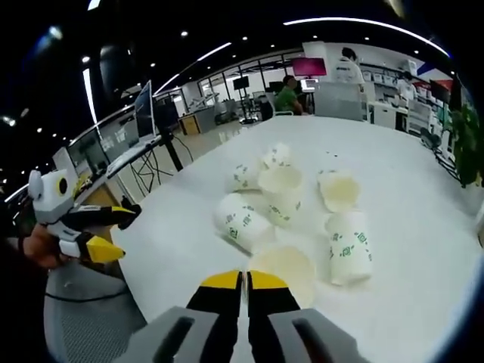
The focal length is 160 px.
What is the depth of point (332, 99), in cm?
106.3
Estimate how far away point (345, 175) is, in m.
0.233
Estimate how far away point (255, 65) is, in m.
3.526
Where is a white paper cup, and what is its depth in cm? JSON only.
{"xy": [281, 181], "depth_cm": 24.6}
